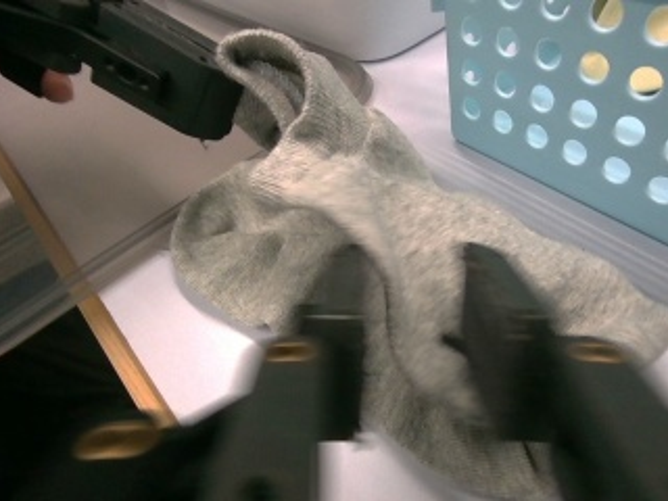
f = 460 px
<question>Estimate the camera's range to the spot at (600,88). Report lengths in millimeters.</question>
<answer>~126 millimeters</answer>
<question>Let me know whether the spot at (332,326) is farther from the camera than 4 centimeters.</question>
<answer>yes</answer>
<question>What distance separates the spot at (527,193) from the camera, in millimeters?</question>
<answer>~169 millimeters</answer>
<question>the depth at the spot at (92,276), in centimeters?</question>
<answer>~18.0 centimeters</answer>
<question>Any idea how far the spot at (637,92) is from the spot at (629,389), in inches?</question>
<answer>~3.9 inches</answer>
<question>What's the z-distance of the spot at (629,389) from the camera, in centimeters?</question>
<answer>~5.6 centimeters</answer>
